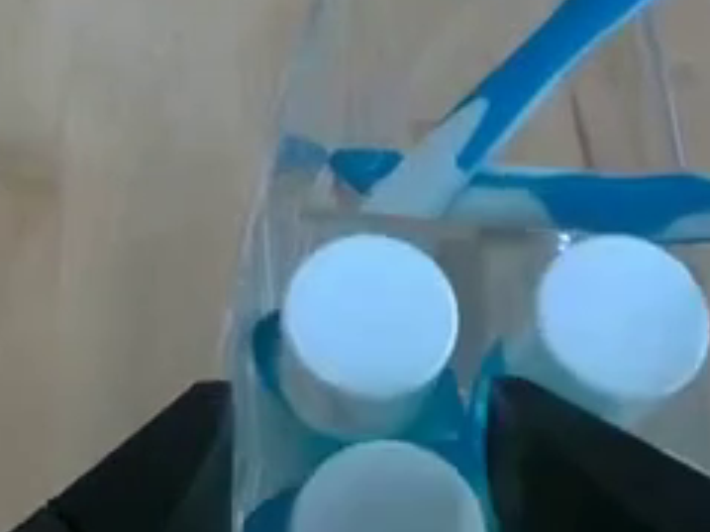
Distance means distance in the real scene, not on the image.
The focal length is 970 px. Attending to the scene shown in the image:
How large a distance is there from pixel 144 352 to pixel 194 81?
0.242 ft

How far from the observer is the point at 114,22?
0.832 ft

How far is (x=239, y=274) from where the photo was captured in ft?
0.739

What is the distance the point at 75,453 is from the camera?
0.207 metres

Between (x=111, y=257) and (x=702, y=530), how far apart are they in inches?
6.90

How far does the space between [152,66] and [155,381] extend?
3.35 inches

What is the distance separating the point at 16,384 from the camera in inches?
8.34

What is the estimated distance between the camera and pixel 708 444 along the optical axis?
21.9cm

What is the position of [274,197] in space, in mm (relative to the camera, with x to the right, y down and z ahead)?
(-20, -17, 234)

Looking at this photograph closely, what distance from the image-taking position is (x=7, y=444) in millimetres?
206

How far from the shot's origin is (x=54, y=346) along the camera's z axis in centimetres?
21.6

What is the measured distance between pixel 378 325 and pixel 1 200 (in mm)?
138

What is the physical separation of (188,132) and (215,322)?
0.169 ft

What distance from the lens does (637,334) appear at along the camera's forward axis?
0.448ft

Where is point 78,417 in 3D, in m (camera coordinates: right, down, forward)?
(-0.061, 0.033, 0.210)

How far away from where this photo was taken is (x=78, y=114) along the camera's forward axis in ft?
0.792

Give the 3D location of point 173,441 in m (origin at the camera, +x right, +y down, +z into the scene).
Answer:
(-0.017, 0.016, 0.089)
